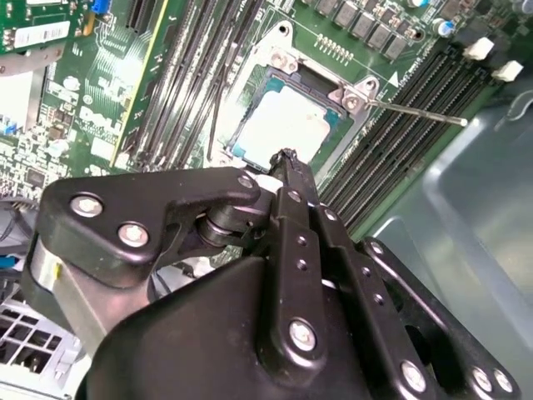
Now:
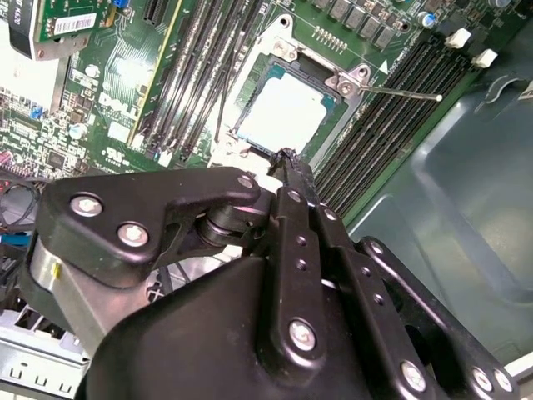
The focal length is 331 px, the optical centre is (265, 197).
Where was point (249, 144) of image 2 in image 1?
[245, 162]
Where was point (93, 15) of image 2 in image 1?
[66, 23]
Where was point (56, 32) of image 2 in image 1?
[17, 44]
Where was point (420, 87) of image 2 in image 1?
[434, 102]
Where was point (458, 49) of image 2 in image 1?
[479, 61]
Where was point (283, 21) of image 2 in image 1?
[282, 28]
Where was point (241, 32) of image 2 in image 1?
[234, 44]
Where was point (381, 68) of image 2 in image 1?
[390, 81]
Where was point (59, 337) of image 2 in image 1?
[39, 371]
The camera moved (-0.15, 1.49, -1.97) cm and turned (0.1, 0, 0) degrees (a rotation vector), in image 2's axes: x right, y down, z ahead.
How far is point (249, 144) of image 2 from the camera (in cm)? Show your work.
In image 1: (245, 162)
Lens distortion: small
Corrected for the turn = (245, 162) rotated by (-0.1, 0, 0) degrees = (245, 163)
Shift in y = 163 - 144 = 19 px
Pixels from centre = 163 - 197 = -34 px
Depth = (focal length * move down - pixels from centre * move ahead) / shift = (331 * 1.49 - (-34) * (-1.97)) / 19 = (493.19 - 66.98) / 19 = 426.21 / 19 = 22.4 cm
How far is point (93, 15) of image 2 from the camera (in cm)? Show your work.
In image 1: (66, 23)
Lens distortion: small
Corrected for the turn = (66, 23) rotated by (-0.1, 0, 0) degrees = (66, 24)
Shift in x = 66 - 93 = -27 px
Pixels from centre = 66 - 265 = -199 px
Depth = (focal length * move right - pixels from centre * move ahead) / shift = (331 * (-0.15) - (-199) * (-1.97)) / (-27) = (-49.65 - 392.03) / (-27) = -441.68 / (-27) = 16.4 cm
